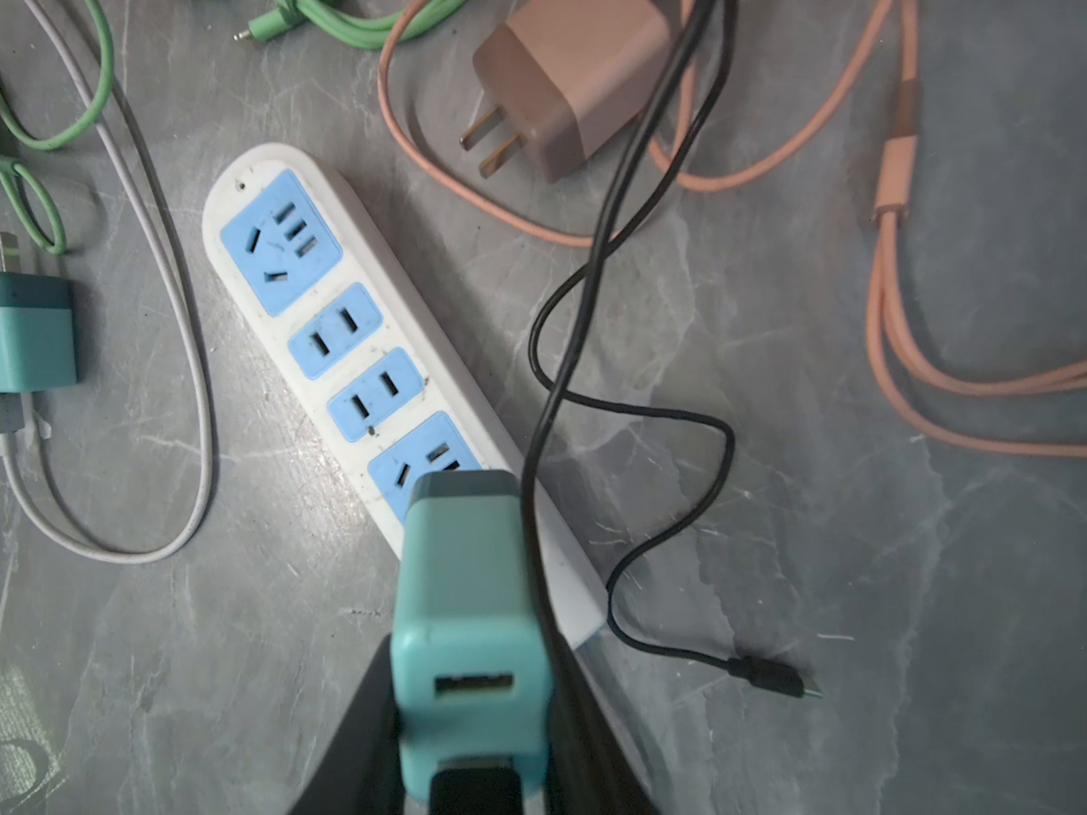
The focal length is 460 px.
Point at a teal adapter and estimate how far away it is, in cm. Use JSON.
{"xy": [471, 669], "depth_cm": 7.1}
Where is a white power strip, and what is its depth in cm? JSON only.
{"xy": [322, 290], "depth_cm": 15.3}
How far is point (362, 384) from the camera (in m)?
0.154
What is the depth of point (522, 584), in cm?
7.6
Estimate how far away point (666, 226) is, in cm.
16.0
